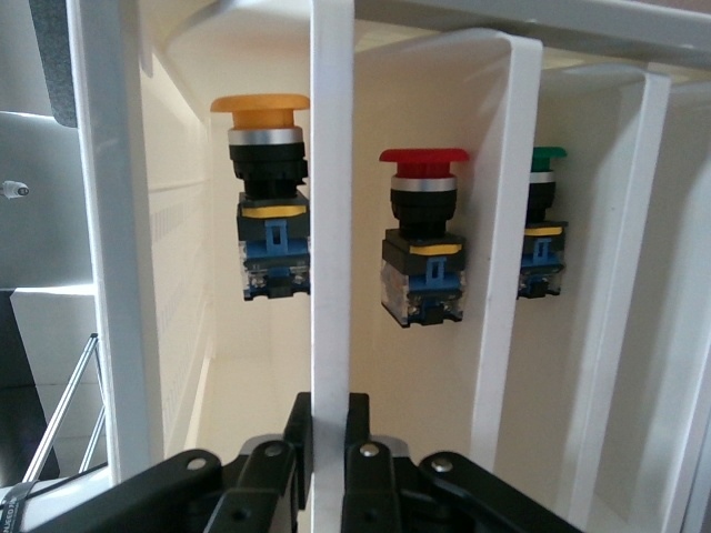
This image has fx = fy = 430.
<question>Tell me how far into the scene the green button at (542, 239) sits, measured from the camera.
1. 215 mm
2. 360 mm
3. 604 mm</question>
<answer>1.</answer>
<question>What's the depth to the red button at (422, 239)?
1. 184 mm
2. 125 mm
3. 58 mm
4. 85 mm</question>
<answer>1.</answer>
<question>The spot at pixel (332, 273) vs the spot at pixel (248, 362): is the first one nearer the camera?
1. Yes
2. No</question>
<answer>1.</answer>
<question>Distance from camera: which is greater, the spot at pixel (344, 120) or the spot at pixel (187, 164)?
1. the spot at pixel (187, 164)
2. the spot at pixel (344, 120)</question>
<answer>1.</answer>
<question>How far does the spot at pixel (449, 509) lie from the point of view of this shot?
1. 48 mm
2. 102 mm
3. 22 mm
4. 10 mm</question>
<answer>2.</answer>
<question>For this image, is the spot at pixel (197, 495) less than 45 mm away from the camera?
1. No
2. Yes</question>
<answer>1.</answer>
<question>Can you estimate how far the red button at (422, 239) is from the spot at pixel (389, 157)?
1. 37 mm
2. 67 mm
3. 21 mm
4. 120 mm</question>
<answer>1.</answer>
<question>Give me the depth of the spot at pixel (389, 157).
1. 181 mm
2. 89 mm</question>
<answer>1.</answer>
